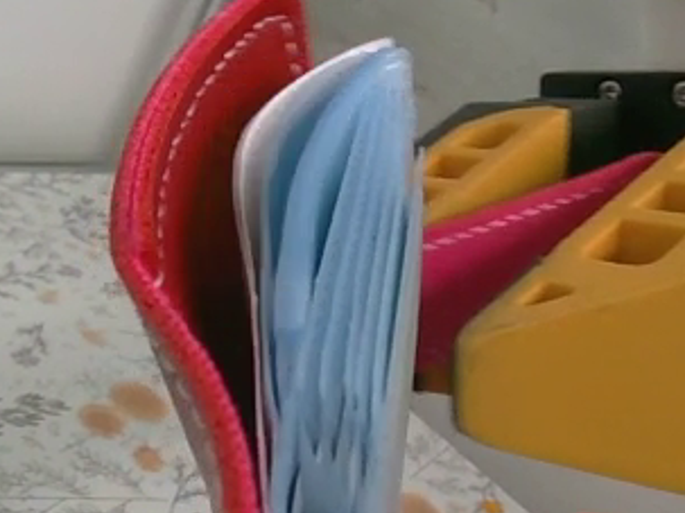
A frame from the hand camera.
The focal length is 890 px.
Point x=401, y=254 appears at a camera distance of 3.5 inches.
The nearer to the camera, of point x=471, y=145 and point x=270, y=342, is point x=270, y=342.
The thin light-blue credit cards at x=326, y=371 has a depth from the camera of 3.1 inches.
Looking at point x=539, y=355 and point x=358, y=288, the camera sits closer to point x=358, y=288.
